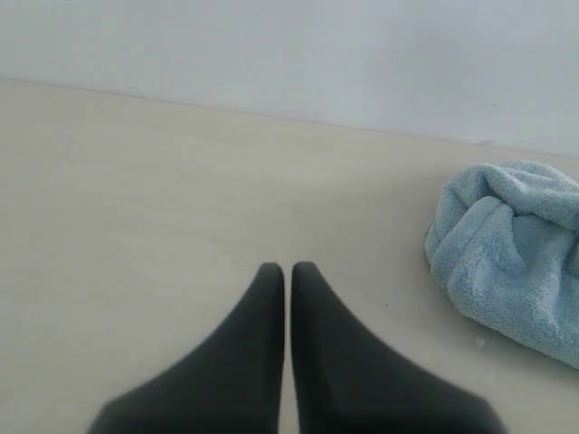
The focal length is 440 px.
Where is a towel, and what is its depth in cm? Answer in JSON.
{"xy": [511, 254], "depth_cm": 34.4}
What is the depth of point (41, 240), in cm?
38.6
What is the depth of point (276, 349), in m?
0.073
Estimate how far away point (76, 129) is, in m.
0.556
